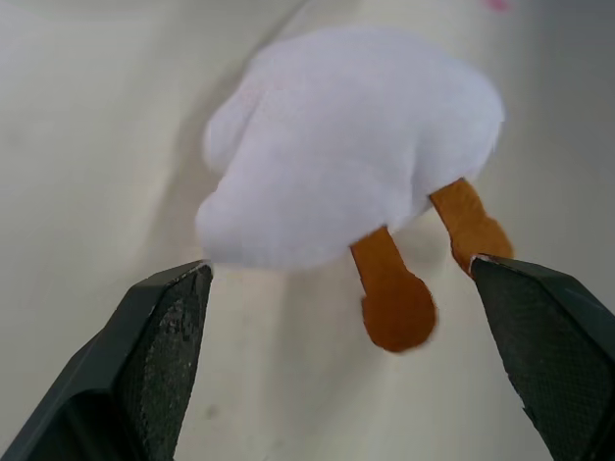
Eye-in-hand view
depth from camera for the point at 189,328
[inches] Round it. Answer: 3 in
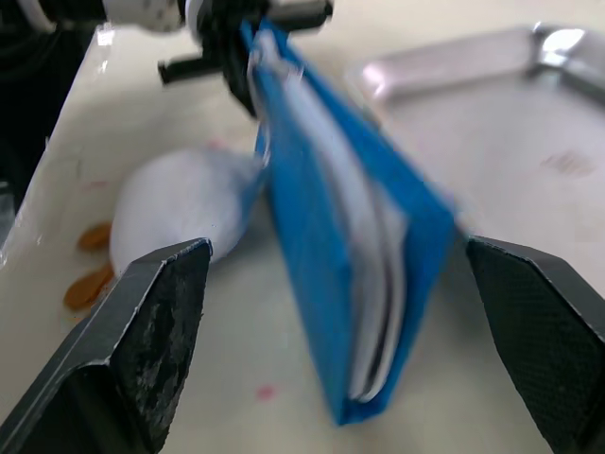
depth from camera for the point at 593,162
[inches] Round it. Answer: 8 in
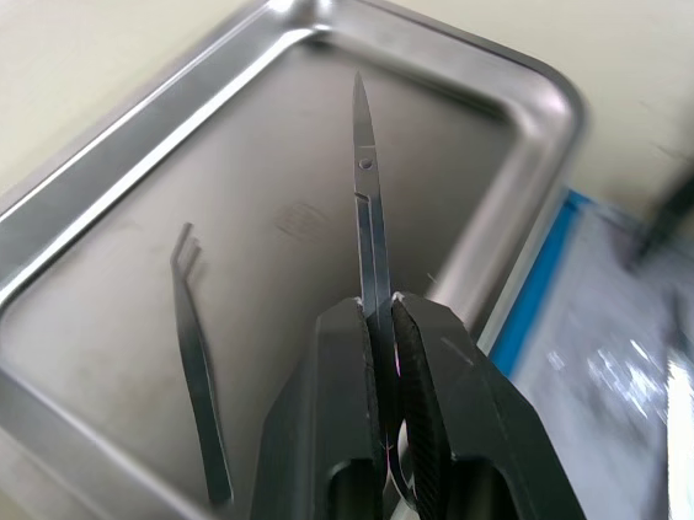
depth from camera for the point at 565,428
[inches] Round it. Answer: 8 in
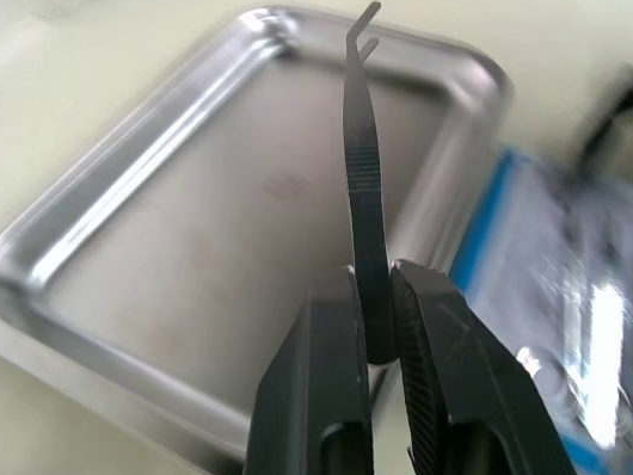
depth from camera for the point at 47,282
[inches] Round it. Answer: 10 in
